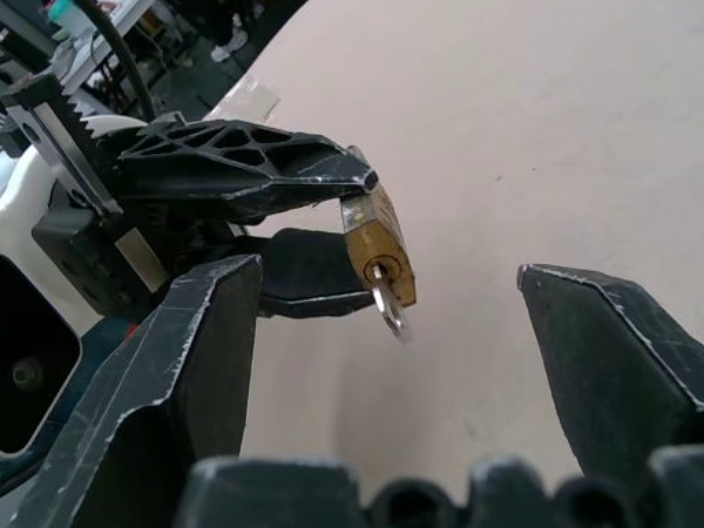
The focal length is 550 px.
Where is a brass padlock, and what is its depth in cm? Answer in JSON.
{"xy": [373, 233], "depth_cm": 10.6}
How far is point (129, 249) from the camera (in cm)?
14.5
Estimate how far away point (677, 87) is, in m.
0.219
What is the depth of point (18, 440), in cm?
12.9
